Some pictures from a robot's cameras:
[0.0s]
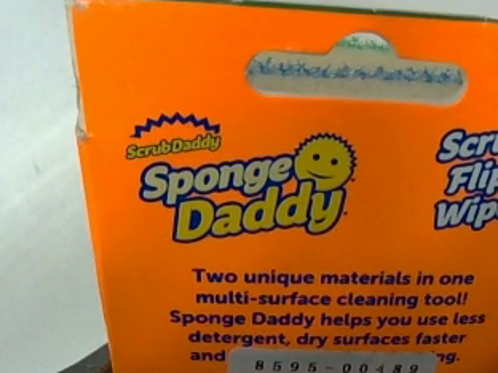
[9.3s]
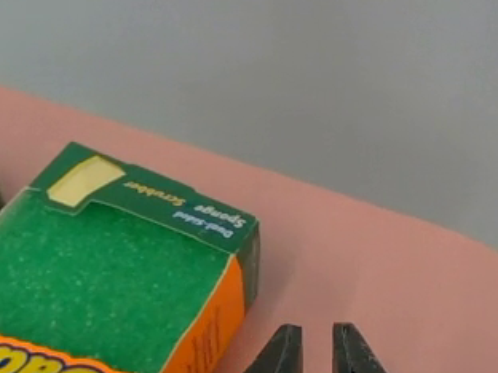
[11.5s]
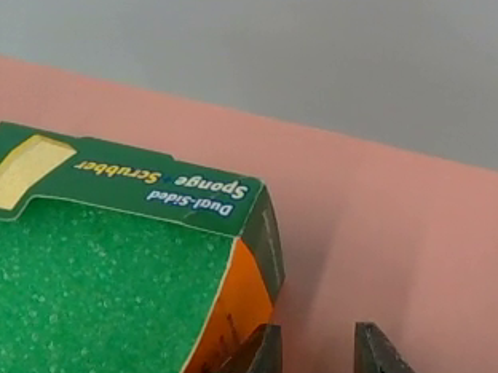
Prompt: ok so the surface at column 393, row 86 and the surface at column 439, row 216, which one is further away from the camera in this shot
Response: surface at column 393, row 86

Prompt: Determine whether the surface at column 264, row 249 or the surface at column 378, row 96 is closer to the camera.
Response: surface at column 264, row 249

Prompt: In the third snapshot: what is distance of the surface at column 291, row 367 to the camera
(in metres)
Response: 0.158

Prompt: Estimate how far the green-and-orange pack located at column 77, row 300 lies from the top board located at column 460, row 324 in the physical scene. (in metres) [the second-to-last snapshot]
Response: 0.133

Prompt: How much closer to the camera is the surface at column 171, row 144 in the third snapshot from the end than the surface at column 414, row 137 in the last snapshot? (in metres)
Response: 0.393

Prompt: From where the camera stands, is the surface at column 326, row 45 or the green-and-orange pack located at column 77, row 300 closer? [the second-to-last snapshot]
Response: green-and-orange pack located at column 77, row 300

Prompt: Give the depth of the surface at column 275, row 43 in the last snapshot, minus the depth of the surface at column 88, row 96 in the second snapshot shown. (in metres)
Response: -0.129

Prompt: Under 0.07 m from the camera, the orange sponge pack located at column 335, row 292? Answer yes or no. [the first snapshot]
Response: No.

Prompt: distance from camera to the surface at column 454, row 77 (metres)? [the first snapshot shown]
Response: 0.078

